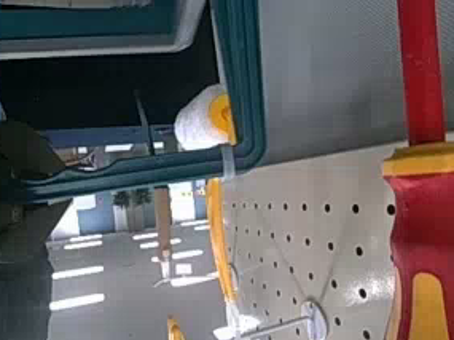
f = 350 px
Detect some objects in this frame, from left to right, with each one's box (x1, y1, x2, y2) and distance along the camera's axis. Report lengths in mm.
- white paint roller: [175, 85, 236, 150]; 227 mm
- yellow tool handle: [205, 179, 237, 303]; 252 mm

